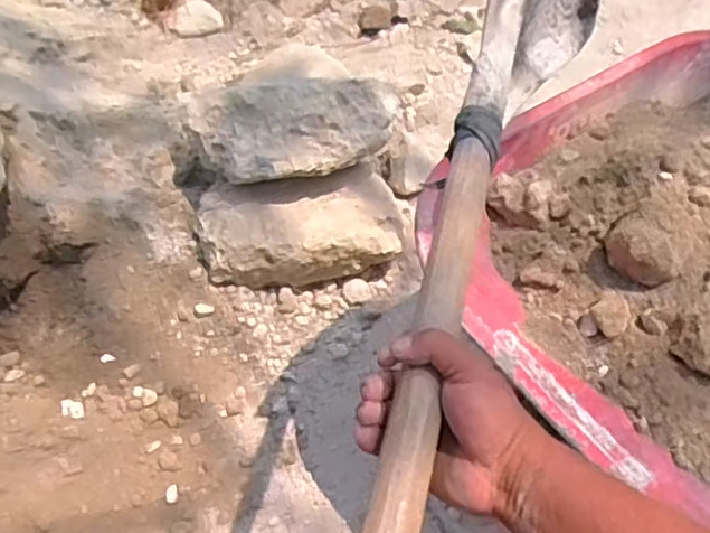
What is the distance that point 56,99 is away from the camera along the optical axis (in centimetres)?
136.0

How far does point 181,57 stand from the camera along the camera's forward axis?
5.587 feet

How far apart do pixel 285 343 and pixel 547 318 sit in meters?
0.61

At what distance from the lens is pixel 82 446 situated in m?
1.17

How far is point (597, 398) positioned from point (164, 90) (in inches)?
47.21

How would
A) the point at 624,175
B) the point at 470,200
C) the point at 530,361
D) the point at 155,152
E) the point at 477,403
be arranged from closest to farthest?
the point at 477,403 < the point at 470,200 < the point at 530,361 < the point at 624,175 < the point at 155,152

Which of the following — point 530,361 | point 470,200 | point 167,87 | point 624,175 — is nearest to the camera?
point 470,200

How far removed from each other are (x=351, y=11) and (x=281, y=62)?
0.42 m

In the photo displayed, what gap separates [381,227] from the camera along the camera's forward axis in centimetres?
135.4

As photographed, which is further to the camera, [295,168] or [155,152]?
[155,152]

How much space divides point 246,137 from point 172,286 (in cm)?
33.2

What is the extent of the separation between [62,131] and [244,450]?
710 millimetres

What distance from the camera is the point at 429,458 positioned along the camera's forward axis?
423mm

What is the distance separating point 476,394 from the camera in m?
0.43

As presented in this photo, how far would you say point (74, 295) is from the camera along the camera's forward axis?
1.31m

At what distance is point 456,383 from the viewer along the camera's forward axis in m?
0.43

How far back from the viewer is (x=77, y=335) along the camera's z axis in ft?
4.22

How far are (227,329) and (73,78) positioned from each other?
0.63 m

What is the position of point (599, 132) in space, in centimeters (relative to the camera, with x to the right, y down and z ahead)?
(36.2, -19.8, 102.0)

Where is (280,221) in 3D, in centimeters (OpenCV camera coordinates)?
(-14.3, -8.6, 131.4)

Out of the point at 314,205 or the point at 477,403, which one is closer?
the point at 477,403

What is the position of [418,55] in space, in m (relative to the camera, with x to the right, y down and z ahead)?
(0.164, -0.544, 1.779)

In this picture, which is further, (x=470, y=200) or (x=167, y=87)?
(x=167, y=87)
